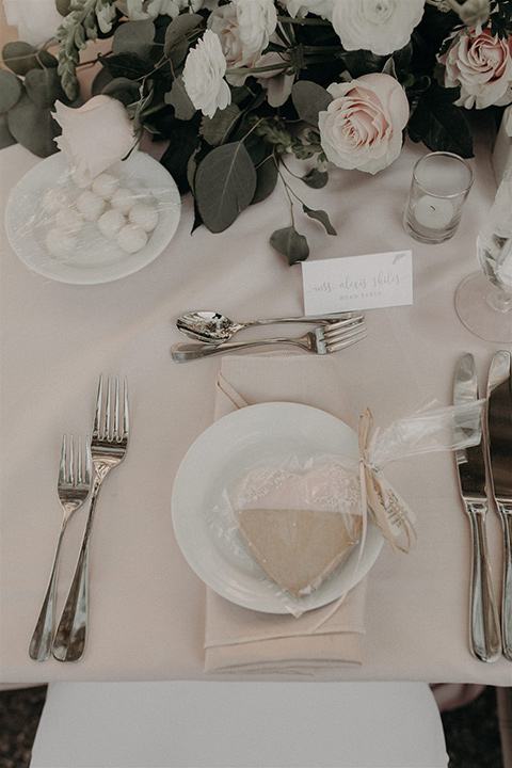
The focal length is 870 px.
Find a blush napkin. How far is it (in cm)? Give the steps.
Pixel: (282, 630)
Edges: (282, 355), (285, 672)
Apparent size = sqrt((285 - 282)^2 + (672 - 355)^2) = 317 px
True size ≈ 20.8 cm
Depth = focal length * true size / apparent size = 870 * 20.8 / 317 = 57.1 cm
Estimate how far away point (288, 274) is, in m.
0.756
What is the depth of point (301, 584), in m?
0.564
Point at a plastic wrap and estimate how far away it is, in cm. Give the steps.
Pixel: (332, 502)
Edges: (236, 558), (483, 402)
Apparent size = sqrt((483 - 236)^2 + (558 - 402)^2) = 292 px
True size ≈ 19.6 cm
Depth = focal length * true size / apparent size = 870 * 19.6 / 292 = 58.4 cm
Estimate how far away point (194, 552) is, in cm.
58.4
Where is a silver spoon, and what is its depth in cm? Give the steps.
Pixel: (227, 326)
Edges: (178, 326), (362, 316)
Apparent size = sqrt((362 - 178)^2 + (326 - 316)^2) = 184 px
True size ≈ 15.3 cm
Depth = focal length * true size / apparent size = 870 * 15.3 / 184 = 72.3 cm
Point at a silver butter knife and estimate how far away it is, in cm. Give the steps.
Pixel: (477, 521)
Edges: (464, 356), (488, 659)
Apparent size = sqrt((488 - 464)^2 + (659 - 356)^2) = 304 px
True size ≈ 21.2 cm
Depth = focal length * true size / apparent size = 870 * 21.2 / 304 = 60.7 cm
